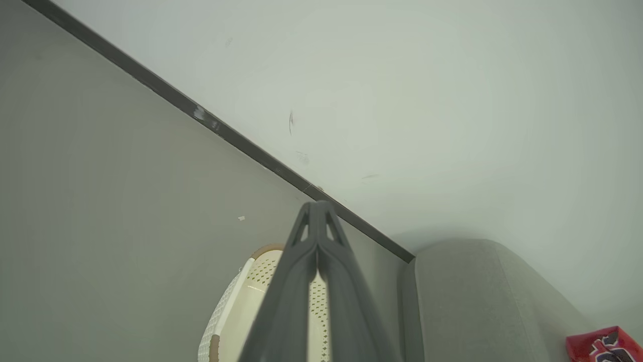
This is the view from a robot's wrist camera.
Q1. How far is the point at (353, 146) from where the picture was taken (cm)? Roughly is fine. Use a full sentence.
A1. The point at (353, 146) sits 63 cm from the camera.

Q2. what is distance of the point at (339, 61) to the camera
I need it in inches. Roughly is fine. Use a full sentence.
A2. From the viewpoint of this photo, the point at (339, 61) is 20 in away.

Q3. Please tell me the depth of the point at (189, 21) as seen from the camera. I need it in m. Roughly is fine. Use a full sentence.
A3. The point at (189, 21) is at a depth of 0.51 m.

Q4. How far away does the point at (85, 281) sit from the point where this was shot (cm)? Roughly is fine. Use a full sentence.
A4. The estimated depth of the point at (85, 281) from the camera is 37 cm.

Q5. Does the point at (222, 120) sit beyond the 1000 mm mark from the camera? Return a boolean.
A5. False

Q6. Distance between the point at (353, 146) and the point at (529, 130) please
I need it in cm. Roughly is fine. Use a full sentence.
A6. Taking depth into account, the point at (353, 146) and the point at (529, 130) are 38 cm apart.

